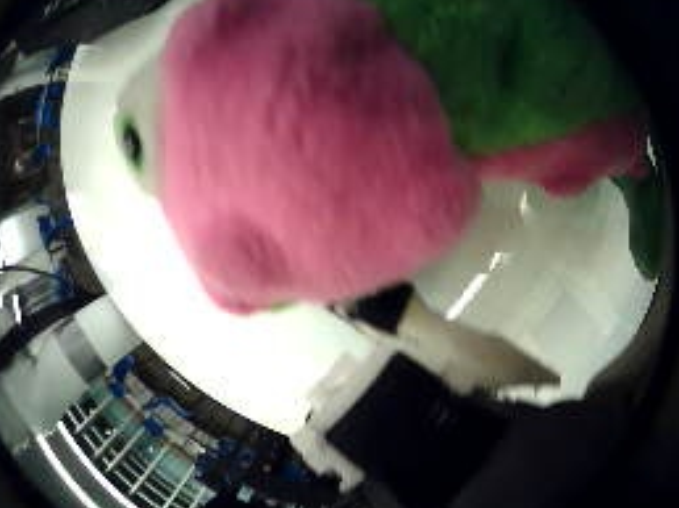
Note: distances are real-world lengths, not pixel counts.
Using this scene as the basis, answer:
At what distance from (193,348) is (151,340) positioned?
0.102m

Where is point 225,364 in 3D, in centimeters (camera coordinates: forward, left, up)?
(12.2, 8.3, -8.5)

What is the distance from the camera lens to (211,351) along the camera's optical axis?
119 millimetres

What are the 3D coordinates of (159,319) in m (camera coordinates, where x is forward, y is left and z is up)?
(0.126, 0.155, -0.061)

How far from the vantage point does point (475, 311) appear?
2.82 inches

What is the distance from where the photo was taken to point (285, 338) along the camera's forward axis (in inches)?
3.76

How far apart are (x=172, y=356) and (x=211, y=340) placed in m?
0.108

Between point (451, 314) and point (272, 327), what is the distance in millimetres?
82

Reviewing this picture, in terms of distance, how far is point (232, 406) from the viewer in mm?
160

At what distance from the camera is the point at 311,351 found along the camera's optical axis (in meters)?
0.095

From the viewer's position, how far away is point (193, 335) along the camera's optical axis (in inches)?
4.65

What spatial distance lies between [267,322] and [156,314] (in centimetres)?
12.5

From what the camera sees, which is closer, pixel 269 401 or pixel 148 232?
pixel 148 232

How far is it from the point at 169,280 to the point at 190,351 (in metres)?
0.075

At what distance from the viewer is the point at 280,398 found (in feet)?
0.406

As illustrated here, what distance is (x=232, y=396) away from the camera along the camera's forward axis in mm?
145

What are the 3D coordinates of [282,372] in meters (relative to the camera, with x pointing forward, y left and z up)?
(0.108, 0.033, -0.073)

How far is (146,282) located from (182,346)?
2.51 inches

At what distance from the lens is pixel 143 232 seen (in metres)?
0.091
